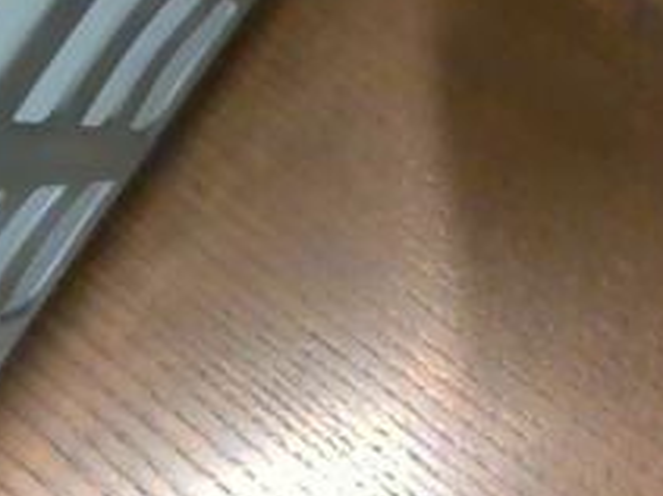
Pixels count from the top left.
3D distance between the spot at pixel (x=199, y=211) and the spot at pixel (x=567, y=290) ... 7.9 cm
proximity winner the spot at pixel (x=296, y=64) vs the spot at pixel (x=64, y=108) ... the spot at pixel (x=64, y=108)
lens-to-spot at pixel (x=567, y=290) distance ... 20.6 cm
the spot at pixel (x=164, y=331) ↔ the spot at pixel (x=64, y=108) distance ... 7.9 cm
